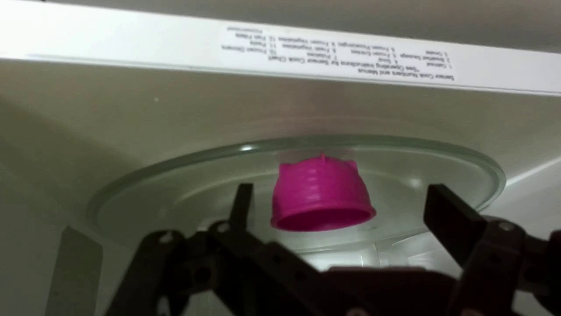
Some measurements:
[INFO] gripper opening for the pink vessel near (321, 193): 5 cm
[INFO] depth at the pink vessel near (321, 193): 16 cm
